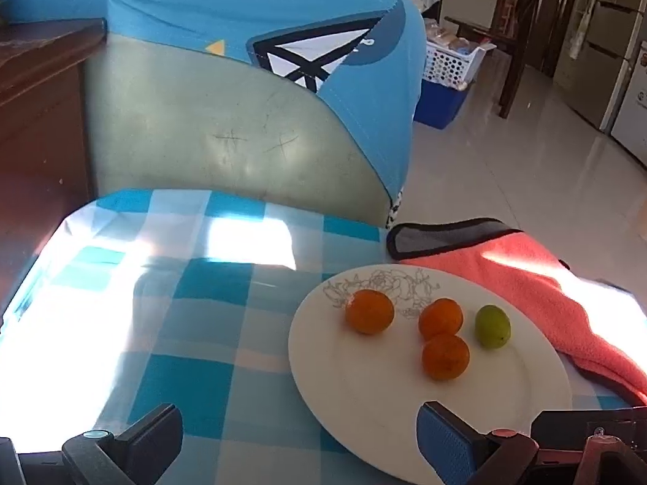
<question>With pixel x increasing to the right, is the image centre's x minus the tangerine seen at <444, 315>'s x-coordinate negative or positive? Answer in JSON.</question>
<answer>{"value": "negative"}</answer>
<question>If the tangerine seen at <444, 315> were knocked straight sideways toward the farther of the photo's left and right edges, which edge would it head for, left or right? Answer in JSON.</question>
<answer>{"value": "left"}</answer>
